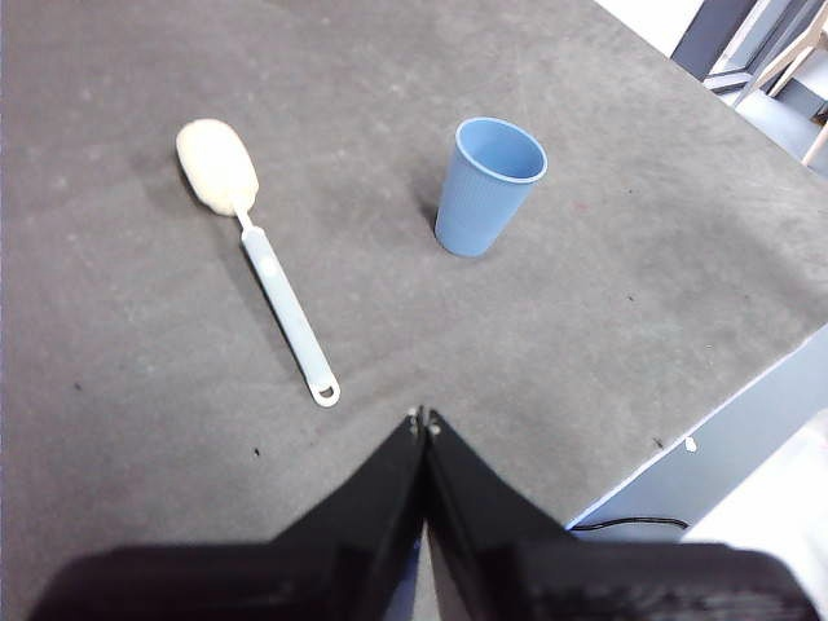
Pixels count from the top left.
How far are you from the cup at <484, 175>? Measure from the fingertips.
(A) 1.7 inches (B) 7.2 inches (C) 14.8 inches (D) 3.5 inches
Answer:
C
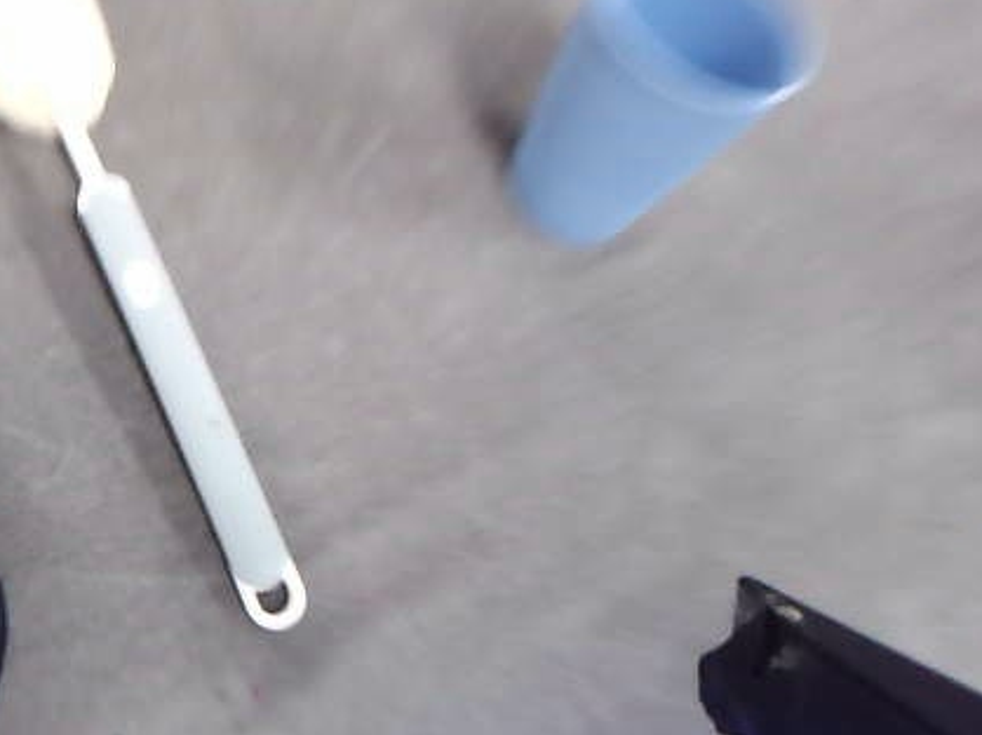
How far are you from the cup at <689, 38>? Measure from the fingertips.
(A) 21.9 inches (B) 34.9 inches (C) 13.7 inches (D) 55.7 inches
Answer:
C
